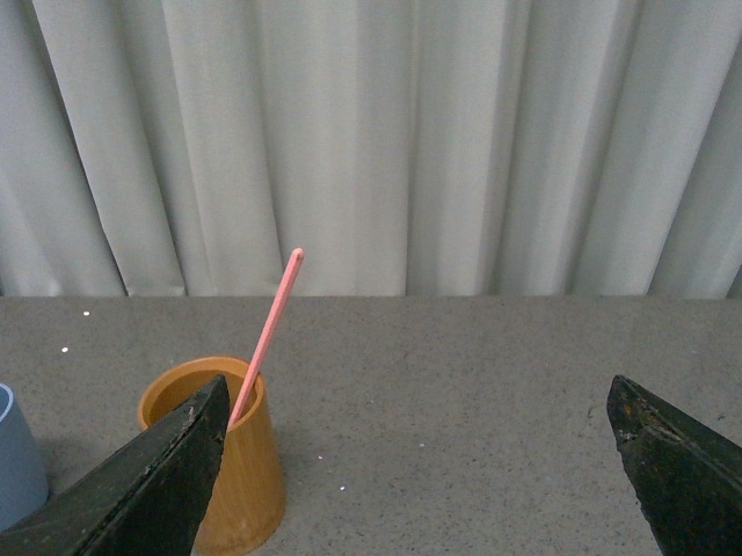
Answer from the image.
If the end effector travels 7cm straight along where it's pointed, does it stop short of the blue cup?
=> yes
The blue cup, left of the hand or right of it? Tell me briefly.
=> Pretty sure it's left.
wrist view, fingers at the blue cup, up or down? Tell me briefly.
=> Down, in the image.
